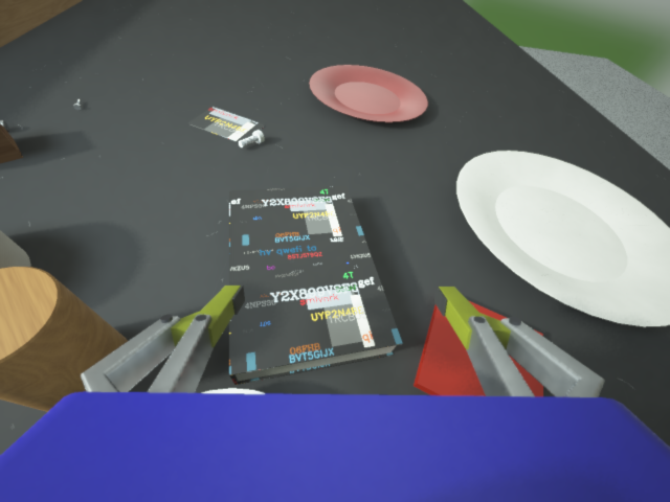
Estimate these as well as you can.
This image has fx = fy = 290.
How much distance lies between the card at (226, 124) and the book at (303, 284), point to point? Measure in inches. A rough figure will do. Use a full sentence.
In the real scene, the card at (226, 124) and the book at (303, 284) are separated by 11 in, point to point.
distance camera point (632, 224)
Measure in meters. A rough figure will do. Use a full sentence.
The camera is separated from point (632, 224) by 0.36 m.
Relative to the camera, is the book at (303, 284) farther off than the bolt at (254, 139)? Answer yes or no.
no
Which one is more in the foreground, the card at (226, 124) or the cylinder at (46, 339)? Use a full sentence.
Between the card at (226, 124) and the cylinder at (46, 339), the lens is nearest to the cylinder.
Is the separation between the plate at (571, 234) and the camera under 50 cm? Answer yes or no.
yes
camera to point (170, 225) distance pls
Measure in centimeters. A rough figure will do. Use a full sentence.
The camera is separated from point (170, 225) by 28 cm.
